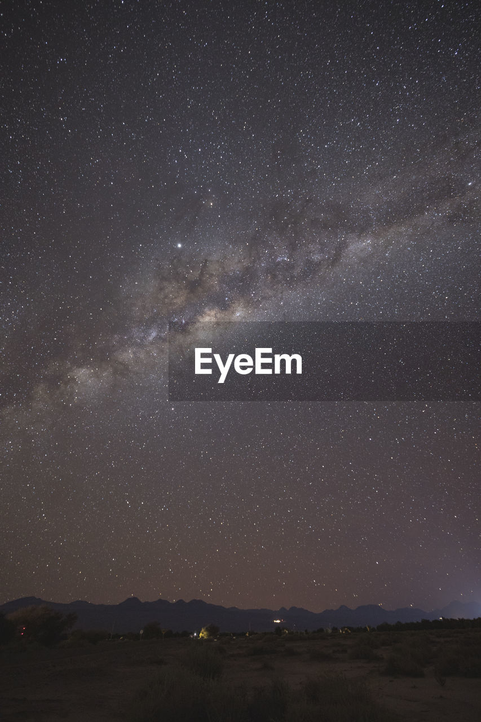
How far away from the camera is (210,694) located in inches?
295

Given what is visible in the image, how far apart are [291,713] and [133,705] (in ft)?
9.35

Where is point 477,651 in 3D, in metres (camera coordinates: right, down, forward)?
(7.75, 9.49, 13.70)

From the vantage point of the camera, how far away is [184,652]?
14.2 metres

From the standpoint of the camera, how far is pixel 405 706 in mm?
8844

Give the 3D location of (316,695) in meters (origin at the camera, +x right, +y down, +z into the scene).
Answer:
(1.48, 6.54, 8.19)

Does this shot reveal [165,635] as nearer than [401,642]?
No

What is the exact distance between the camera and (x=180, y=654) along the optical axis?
15.5 m

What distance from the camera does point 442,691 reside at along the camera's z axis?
10.1 meters

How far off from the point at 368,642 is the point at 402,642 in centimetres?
160

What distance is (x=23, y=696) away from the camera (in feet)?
32.4

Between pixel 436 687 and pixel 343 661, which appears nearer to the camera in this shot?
pixel 436 687

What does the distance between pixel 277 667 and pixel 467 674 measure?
253 inches

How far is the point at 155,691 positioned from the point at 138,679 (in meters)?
5.72

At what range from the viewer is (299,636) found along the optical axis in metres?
31.3

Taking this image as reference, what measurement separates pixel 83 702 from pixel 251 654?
12252 millimetres

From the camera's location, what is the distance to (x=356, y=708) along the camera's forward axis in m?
6.65

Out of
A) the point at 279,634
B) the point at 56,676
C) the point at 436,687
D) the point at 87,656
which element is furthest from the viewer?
the point at 279,634

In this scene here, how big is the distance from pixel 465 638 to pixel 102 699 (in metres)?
21.8

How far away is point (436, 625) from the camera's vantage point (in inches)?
1735

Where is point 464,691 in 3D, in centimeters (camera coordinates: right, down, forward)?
(532, 783, 993)

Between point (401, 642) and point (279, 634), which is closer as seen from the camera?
point (401, 642)

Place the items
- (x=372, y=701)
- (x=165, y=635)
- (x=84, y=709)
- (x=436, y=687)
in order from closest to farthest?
(x=372, y=701) → (x=84, y=709) → (x=436, y=687) → (x=165, y=635)
